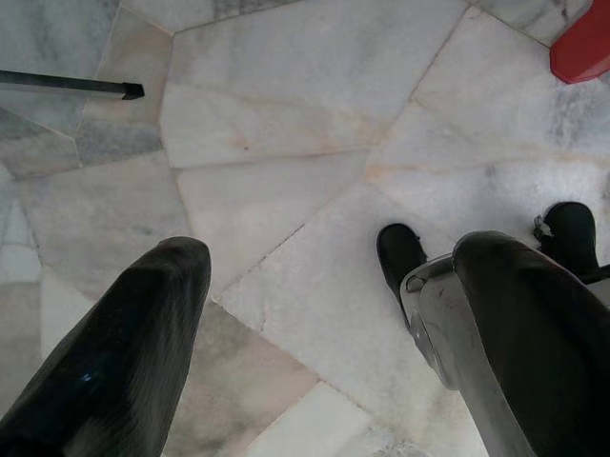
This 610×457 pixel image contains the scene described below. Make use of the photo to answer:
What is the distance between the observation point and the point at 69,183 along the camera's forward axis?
2.334 feet

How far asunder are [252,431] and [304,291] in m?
0.273

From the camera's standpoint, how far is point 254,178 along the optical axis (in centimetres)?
65.7

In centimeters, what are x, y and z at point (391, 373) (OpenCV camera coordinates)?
(13.9, 24.3, 64.1)

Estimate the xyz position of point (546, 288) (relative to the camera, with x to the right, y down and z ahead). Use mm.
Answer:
(43, 11, 69)

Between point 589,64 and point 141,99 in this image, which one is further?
point 141,99

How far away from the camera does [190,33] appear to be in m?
0.657

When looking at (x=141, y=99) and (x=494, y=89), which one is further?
(x=141, y=99)

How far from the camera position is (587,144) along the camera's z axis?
1.926 ft

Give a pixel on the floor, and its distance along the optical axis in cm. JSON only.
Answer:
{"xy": [286, 114], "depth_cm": 64.2}

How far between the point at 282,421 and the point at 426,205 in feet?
1.462

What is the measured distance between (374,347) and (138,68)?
62.9 cm

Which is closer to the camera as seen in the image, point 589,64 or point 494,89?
point 589,64

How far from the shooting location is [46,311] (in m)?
0.738

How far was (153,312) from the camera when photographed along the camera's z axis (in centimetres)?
6.6

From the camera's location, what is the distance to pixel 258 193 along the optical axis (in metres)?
0.657

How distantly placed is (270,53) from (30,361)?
73.5 centimetres

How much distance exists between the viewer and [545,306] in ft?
0.220
